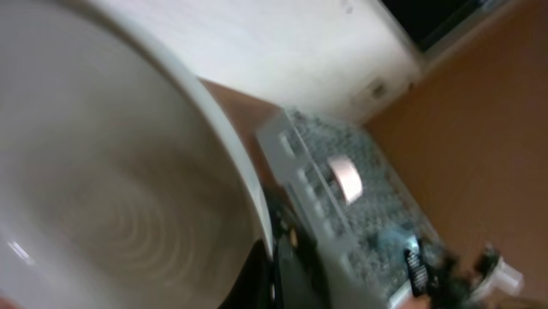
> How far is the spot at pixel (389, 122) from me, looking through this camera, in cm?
106.6 centimetres
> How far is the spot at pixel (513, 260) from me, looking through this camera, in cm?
79.7 centimetres
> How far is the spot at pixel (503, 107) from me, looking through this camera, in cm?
83.6 centimetres
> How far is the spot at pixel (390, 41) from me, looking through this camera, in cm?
83.6 centimetres
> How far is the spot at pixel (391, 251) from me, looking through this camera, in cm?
72.4 centimetres
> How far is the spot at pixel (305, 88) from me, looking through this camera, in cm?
87.7 centimetres
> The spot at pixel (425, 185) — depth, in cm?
94.7 centimetres
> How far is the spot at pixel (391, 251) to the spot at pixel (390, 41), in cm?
60.5 centimetres
